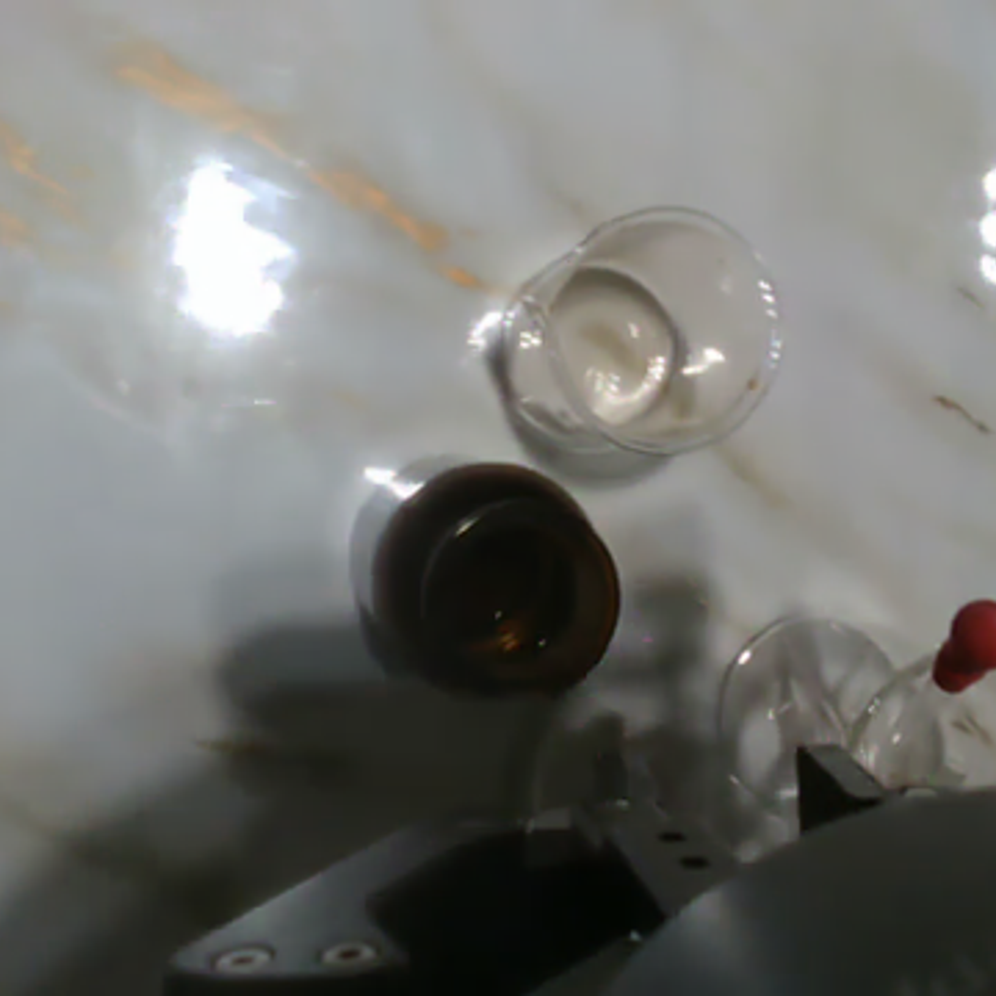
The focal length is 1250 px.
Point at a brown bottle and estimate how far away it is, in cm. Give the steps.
Pixel: (488, 585)
Edges: (486, 466), (486, 693)
Size in pixels = 693 - 466 = 227 px
Actual size ≈ 5.1 cm
Depth = focal length × actual size / size in pixels = 1250 × 5.1 / 227 = 28.1 cm
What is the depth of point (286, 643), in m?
0.351
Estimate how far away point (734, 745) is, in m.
0.383
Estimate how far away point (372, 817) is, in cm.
36.0
